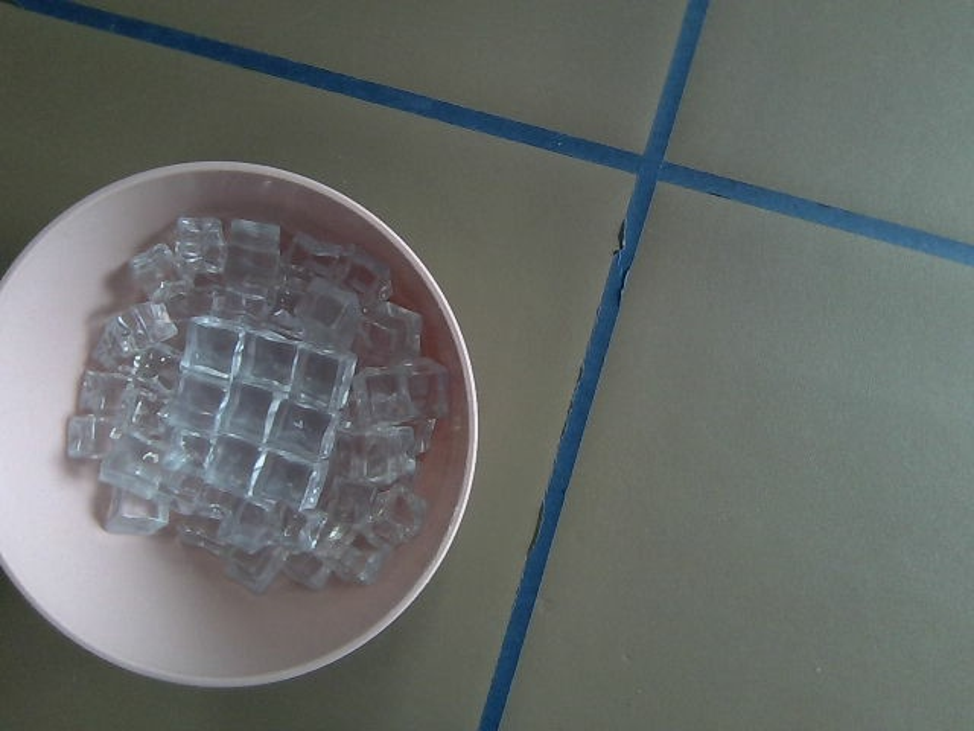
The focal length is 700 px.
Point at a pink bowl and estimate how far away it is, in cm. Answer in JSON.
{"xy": [146, 602], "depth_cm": 30.8}
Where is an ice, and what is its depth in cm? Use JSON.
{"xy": [137, 517], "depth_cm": 32.1}
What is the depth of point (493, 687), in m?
0.362
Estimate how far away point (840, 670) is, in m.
0.356
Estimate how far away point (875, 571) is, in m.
0.355
